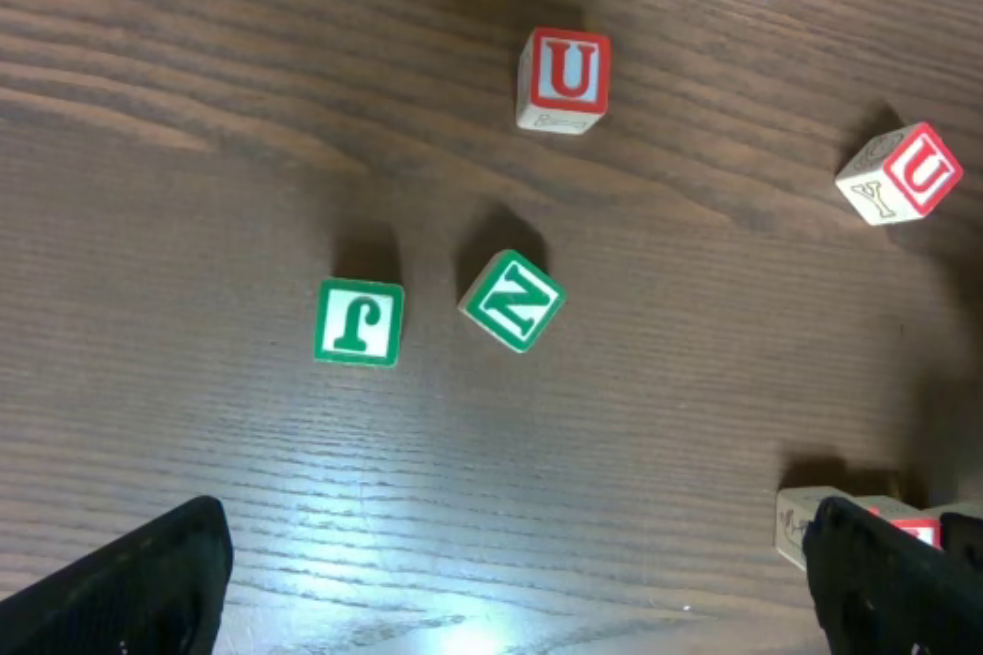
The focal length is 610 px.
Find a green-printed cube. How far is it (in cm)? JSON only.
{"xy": [514, 299], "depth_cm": 22.9}
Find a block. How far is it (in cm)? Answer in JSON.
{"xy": [903, 173], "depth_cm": 25.4}
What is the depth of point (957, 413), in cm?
29.9
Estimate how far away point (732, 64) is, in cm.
27.2
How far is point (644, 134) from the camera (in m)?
0.266
